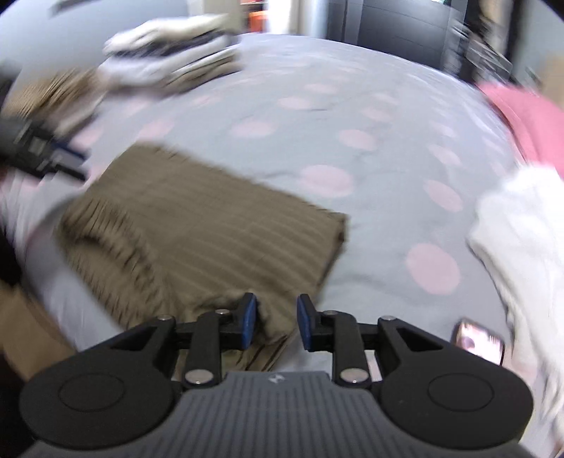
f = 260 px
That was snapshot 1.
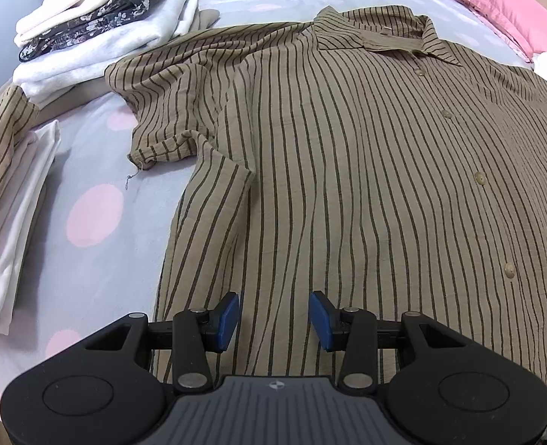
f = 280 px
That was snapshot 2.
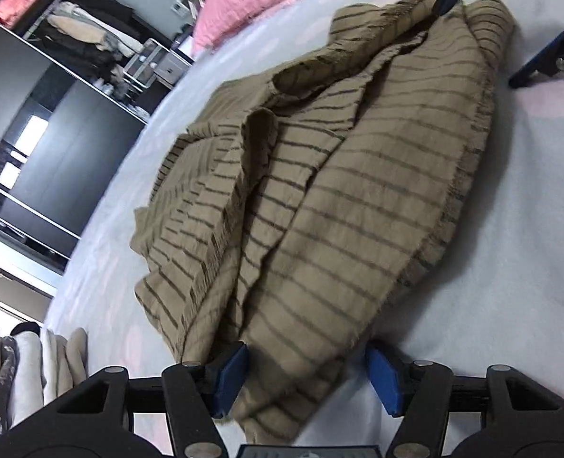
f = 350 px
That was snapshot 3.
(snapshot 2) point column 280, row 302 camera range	7 in.
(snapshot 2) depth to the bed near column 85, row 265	9 in.
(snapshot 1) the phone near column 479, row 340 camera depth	8 in.
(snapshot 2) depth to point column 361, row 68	13 in.
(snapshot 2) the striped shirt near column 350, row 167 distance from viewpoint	10 in.
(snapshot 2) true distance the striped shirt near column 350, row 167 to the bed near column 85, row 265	11 in.
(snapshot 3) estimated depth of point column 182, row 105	39 in.
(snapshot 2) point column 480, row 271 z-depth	8 in.
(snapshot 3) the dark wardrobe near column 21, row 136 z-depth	75 in.
